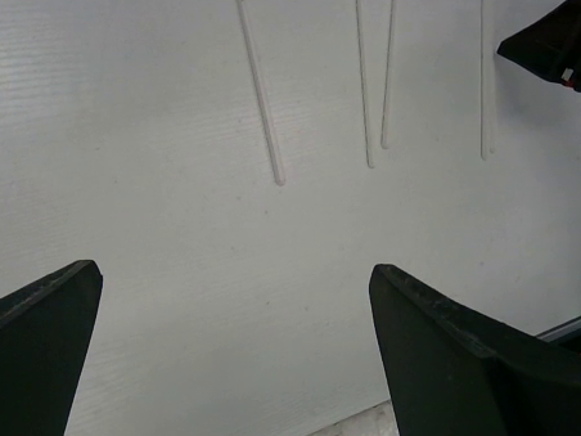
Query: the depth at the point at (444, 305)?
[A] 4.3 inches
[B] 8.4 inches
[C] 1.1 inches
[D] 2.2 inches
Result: [A]
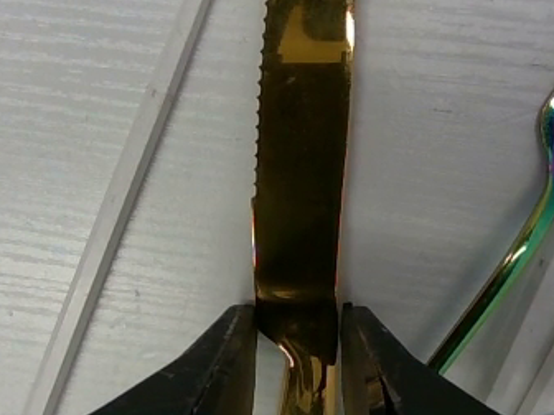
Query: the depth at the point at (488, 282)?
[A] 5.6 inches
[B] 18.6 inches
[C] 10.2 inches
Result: [A]
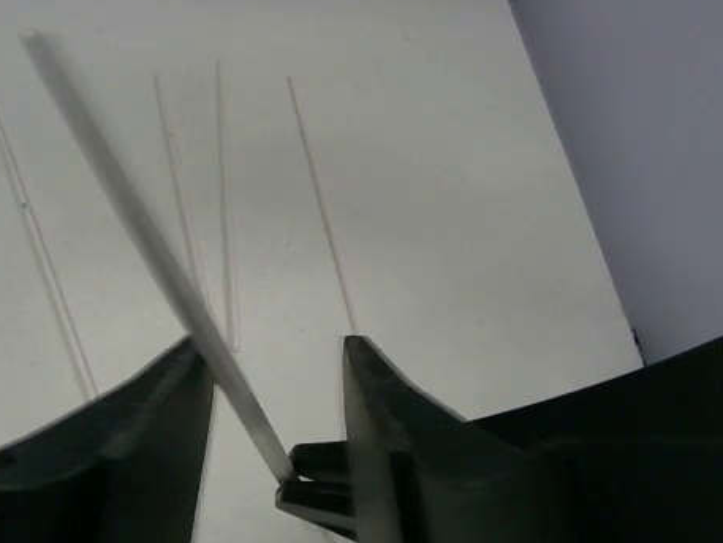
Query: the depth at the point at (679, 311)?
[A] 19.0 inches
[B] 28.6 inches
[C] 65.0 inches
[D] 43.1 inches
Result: [B]
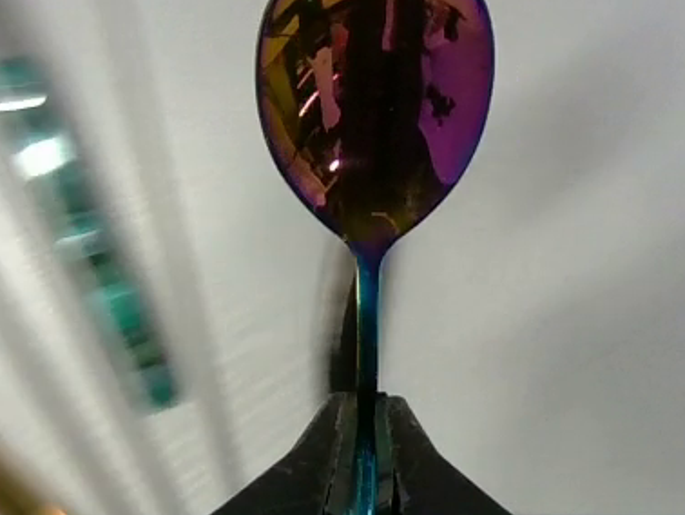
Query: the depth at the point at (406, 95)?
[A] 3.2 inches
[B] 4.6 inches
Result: [B]
